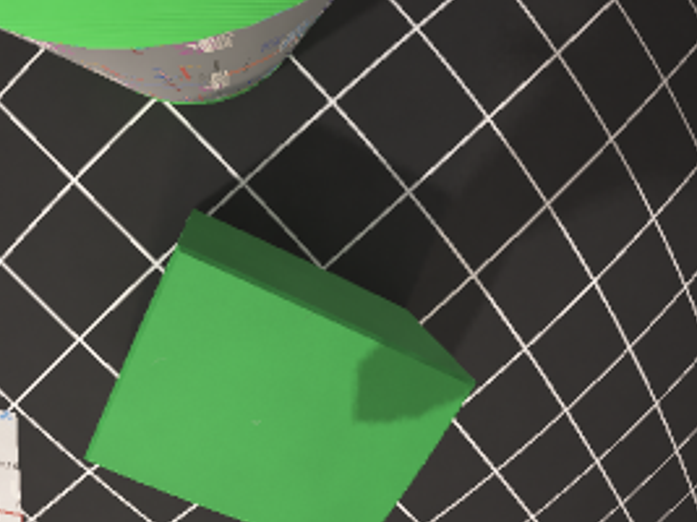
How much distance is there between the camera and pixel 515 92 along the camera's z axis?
18.7 cm

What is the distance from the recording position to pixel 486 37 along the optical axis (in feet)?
0.593

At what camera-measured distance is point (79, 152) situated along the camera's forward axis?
0.161 meters

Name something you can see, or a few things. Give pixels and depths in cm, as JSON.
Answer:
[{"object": "block", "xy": [278, 392], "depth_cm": 12.6}]

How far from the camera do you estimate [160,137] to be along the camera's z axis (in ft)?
0.544

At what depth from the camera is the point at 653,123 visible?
0.202m

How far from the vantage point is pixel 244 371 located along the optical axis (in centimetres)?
12.3

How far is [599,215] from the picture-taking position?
204 millimetres

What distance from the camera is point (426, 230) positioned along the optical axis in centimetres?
19.1
